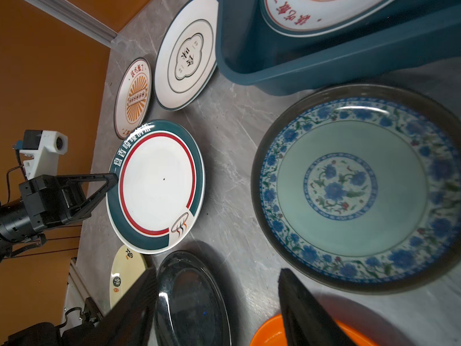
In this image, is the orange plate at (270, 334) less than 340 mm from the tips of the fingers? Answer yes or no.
yes
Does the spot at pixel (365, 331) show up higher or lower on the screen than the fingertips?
lower
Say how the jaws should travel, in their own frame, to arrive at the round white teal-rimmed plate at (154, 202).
left: 93 mm, down: 93 mm, forward: 186 mm
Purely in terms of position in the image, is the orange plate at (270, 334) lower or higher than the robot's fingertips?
lower
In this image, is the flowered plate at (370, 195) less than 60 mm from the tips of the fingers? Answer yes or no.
no
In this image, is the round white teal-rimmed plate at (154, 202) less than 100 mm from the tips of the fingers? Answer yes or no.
no
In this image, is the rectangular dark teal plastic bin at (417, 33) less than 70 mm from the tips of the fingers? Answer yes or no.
no
